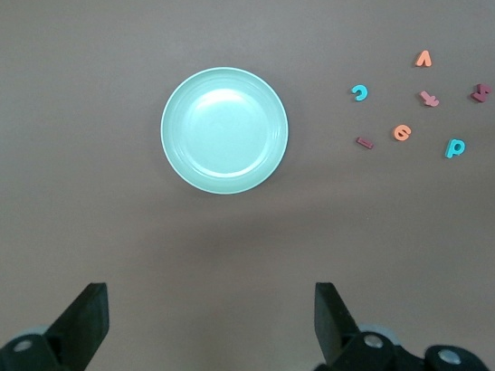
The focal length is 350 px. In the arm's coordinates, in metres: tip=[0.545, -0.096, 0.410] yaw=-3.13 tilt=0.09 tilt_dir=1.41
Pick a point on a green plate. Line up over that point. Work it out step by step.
Green plate: at (224, 122)
Spot straight below the gripper: (232, 152)
Offset right in the picture ≈ -0.011 m
Offset up in the picture ≈ 0.048 m
Picture right, in the arm's axes = (cos(yaw), sin(yaw)) = (cos(-3.13), sin(-3.13)) = (-1.000, -0.012)
Picture up, in the arm's axes = (-sin(yaw), cos(yaw)) = (0.012, -1.000)
Move = offset right × picture right + offset up × picture up = -0.011 × (-1.000, -0.012) + 0.048 × (0.012, -1.000) = (0.012, -0.048) m
Goal = tip + move = (0.545, -0.096) + (0.012, -0.048) = (0.557, -0.144) m
Length of the move = √(0.012² + (-0.048)²) = 0.049 m
Lined up already (within 0.02 m)? 0.049 ≥ 0.02, so no
